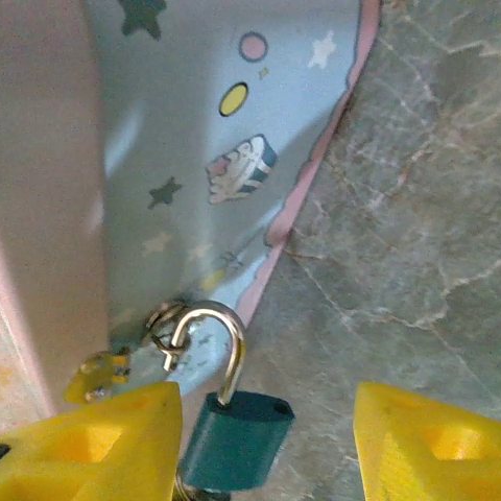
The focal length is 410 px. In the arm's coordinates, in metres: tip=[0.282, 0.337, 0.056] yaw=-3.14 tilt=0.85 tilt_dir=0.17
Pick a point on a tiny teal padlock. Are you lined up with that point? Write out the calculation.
Tiny teal padlock: pixel (234, 443)
Where the gripper would land, going straight down: (369, 324)
Offset right in the picture ≈ -0.006 m
Offset up in the picture ≈ -0.018 m
Picture right, in the arm's axes = (cos(yaw), sin(yaw)) = (cos(-3.14), sin(-3.14)) = (-1.000, -0.002)
Picture up, in the arm's axes = (-sin(yaw), cos(yaw)) = (0.002, -1.000)
Move = offset right · picture right + offset up · picture up = -0.006 · (-1.000, -0.002) + (-0.018) · (0.002, -1.000) = (0.006, 0.018) m
Target = tip + move = (0.282, 0.337) + (0.006, 0.018) = (0.288, 0.355) m
Distance to move = √(0.006² + 0.018²) = 0.019 m
Lined up (within 0.02 m)? 0.019 < 0.02, so yes
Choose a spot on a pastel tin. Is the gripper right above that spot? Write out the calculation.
Pastel tin: pixel (200, 136)
Where the gripper would land, going straight down: (369, 324)
Offset right in the picture ≈ -0.021 m
Offset up in the picture ≈ 0.056 m
Picture right, in the arm's axes = (cos(yaw), sin(yaw)) = (cos(-3.14), sin(-3.14)) = (-1.000, -0.002)
Picture up, in the arm's axes = (-sin(yaw), cos(yaw)) = (0.002, -1.000)
Move = offset right · picture right + offset up · picture up = -0.021 · (-1.000, -0.002) + 0.056 · (0.002, -1.000) = (0.021, -0.056) m
Target = tip + move = (0.282, 0.337) + (0.021, -0.056) = (0.303, 0.281) m
Distance to move = √(0.021² + (-0.056)²) = 0.060 m
Lined up (within 0.02 m)? 0.060 ≥ 0.02, so no
